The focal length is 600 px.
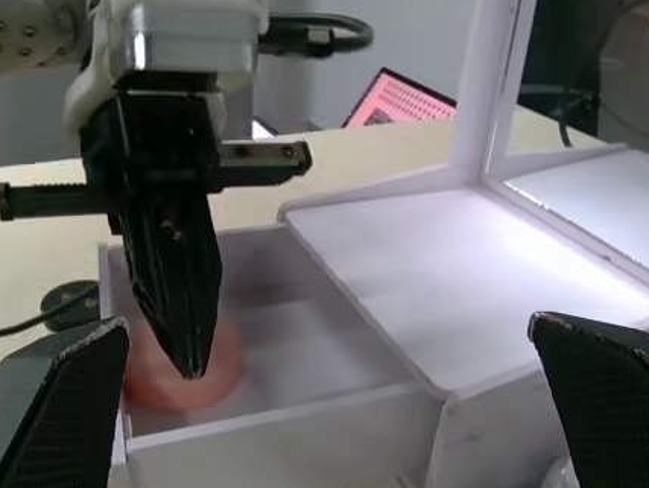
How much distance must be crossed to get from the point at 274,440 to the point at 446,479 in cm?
6.9

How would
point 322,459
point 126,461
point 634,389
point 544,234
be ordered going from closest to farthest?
1. point 634,389
2. point 126,461
3. point 322,459
4. point 544,234

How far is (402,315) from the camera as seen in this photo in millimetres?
241

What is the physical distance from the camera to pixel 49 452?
0.205 ft

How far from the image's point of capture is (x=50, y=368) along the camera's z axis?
0.066 metres

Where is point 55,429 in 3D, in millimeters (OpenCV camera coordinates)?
(-30, 21, 64)

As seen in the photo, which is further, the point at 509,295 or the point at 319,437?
the point at 509,295

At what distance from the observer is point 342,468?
0.720ft

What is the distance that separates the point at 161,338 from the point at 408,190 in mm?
187

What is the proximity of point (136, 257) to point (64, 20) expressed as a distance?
102mm

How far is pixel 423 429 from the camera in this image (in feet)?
0.742

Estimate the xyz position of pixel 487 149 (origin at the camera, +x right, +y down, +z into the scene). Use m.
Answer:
(0.096, -0.055, 0.364)

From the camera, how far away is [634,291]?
0.261 metres

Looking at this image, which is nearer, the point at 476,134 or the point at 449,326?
the point at 449,326

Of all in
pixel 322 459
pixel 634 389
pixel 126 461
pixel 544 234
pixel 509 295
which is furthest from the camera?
pixel 544 234

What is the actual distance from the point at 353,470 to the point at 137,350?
103 mm

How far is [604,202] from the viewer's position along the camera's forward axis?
333 mm

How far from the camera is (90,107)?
21.9cm

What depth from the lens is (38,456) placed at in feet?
0.197

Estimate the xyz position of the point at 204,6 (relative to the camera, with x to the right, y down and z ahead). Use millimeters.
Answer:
(-32, -64, 162)

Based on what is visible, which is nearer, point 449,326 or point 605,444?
point 605,444

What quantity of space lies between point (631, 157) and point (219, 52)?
0.325 m
